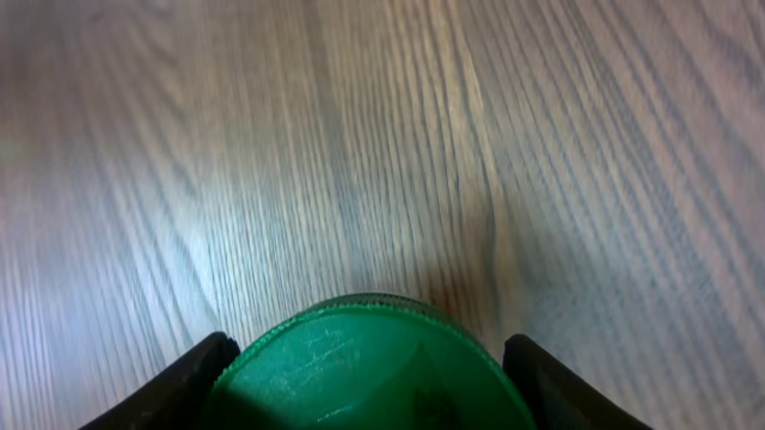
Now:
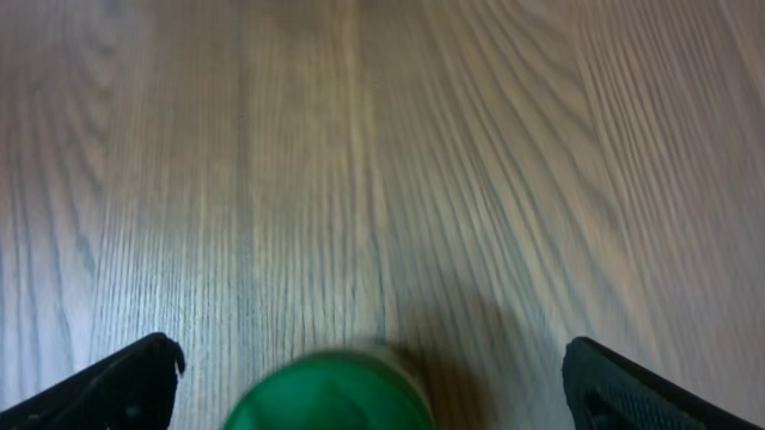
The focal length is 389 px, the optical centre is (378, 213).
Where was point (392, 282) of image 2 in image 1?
[497, 174]
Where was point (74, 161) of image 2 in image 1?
[152, 91]
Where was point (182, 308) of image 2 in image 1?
[287, 222]
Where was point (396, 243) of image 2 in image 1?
[497, 133]
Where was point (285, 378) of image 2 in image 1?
moved
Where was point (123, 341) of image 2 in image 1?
[239, 256]
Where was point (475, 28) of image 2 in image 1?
out of view
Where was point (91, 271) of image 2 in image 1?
[194, 197]
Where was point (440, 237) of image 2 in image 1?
[546, 121]
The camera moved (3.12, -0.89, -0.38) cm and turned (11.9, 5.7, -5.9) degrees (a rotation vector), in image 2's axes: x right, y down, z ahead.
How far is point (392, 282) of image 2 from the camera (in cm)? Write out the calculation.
Same point in image 1: (497, 174)
Lens distortion: small
With the camera's turn undone = (497, 174) rotated by (-11.9, -5.7, 5.9) degrees = (455, 265)
Parallax in x = 455 - 392 = 63 px
Pixels from centre = 455 - 378 = 77 px
Depth = (focal length × move right - pixels from centre × move ahead) / parallax = (389 × 3.12 - 77 × (-0.38)) / 63 = (1213.68 - (-29.26)) / 63 = 1242.94 / 63 = 19.7 cm
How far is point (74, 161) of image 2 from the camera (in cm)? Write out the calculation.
Same point in image 1: (152, 91)
Lens distortion: small
With the camera's turn undone = (152, 91) rotated by (-11.9, -5.7, 5.9) degrees = (120, 146)
Parallax in x = 120 - 74 = 46 px
Pixels from centre = 120 - 378 = -258 px
Depth = (focal length × move right - pixels from centre × move ahead) / parallax = (389 × 3.12 - (-258) × (-0.38)) / 46 = (1213.68 - 98.04) / 46 = 1115.64 / 46 = 24.3 cm
